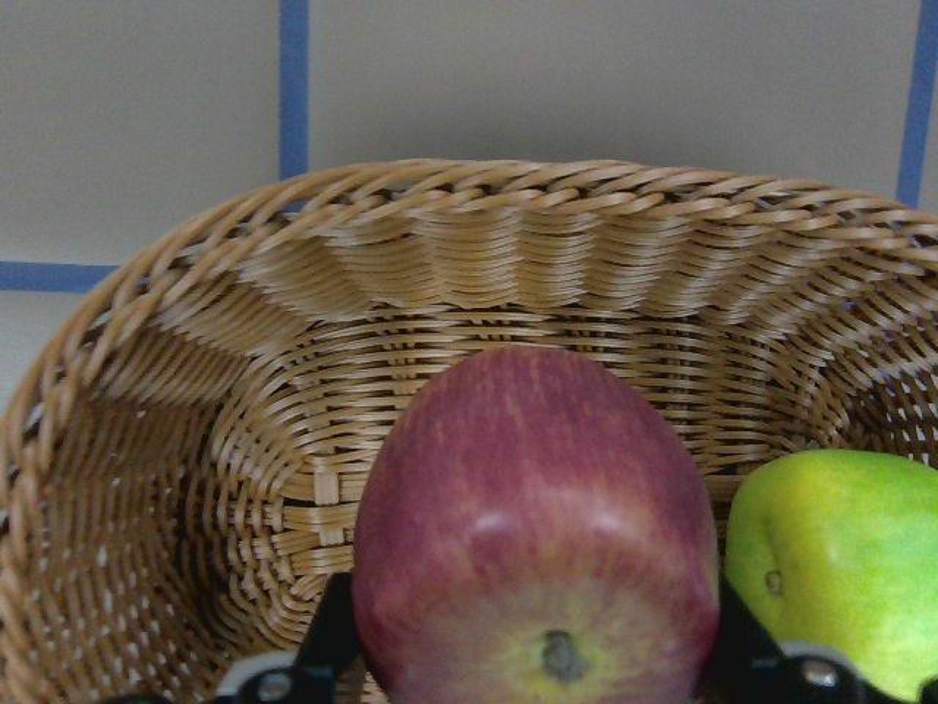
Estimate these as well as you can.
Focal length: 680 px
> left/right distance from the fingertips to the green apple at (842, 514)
right by 100 mm
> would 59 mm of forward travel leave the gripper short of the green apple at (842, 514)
no
